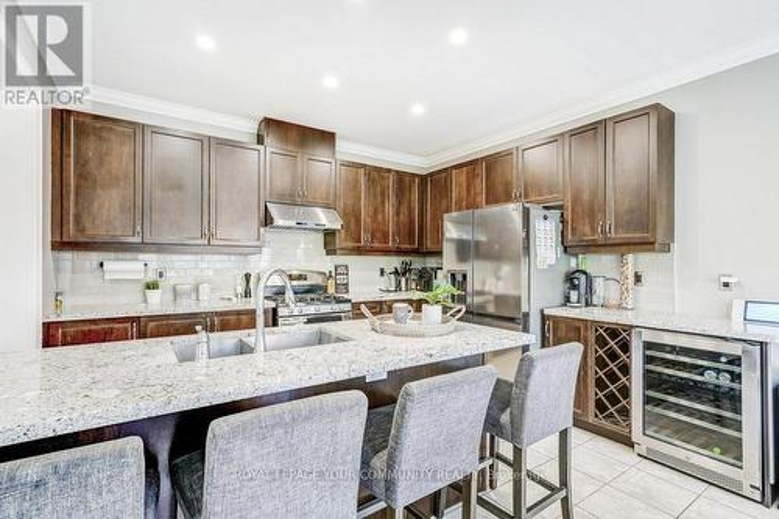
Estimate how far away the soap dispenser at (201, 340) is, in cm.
160.4
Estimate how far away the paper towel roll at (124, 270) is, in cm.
340.4
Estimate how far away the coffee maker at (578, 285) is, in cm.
350.0
